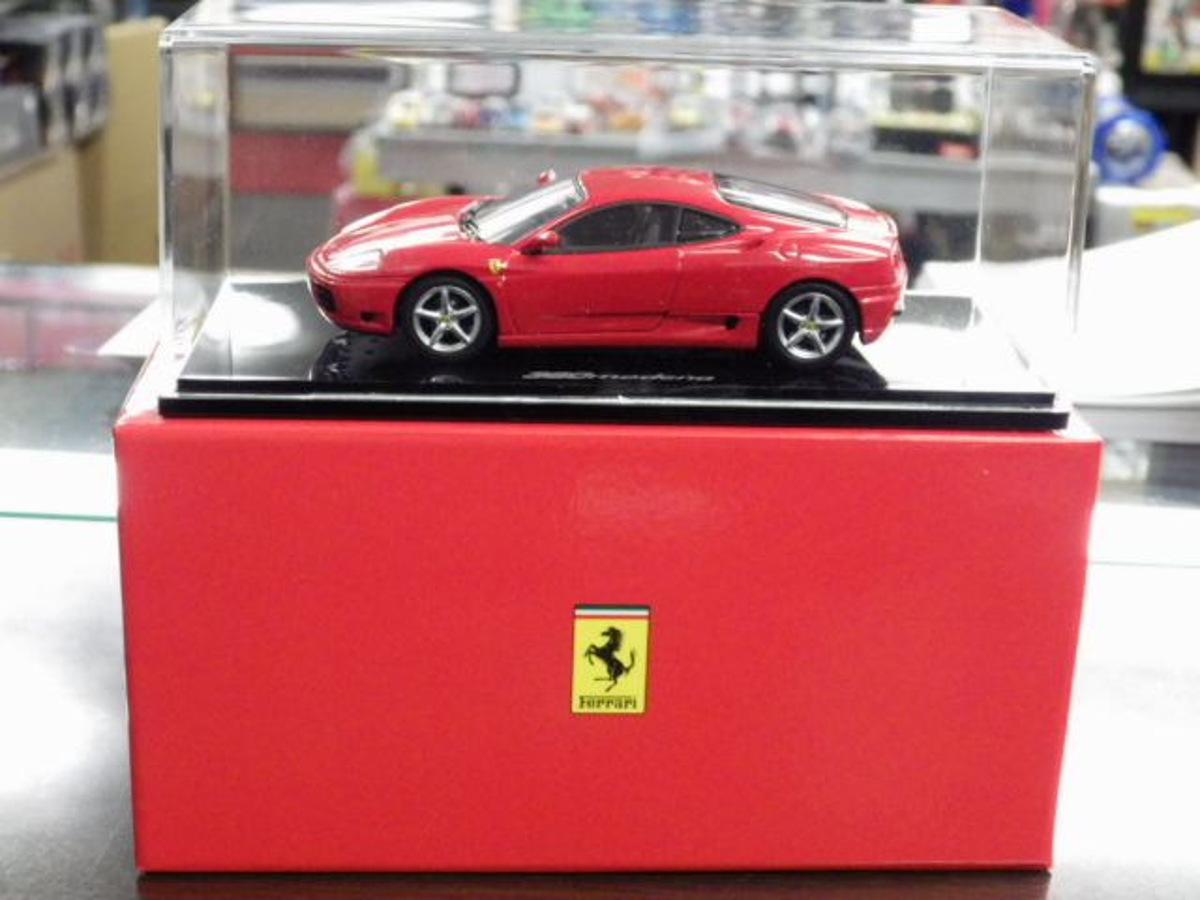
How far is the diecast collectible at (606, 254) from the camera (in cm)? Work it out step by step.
Opposite edges: (307, 262), (906, 273)
Real span ≈ 10.5 cm
Apparent span = √((906 − 307)² + (273 − 262)²) = 599 px
Focal length ≈ 2050 px
Distance = focal length × real span / apparent span = 2050 × 10.5 / 599 = 35.9 cm
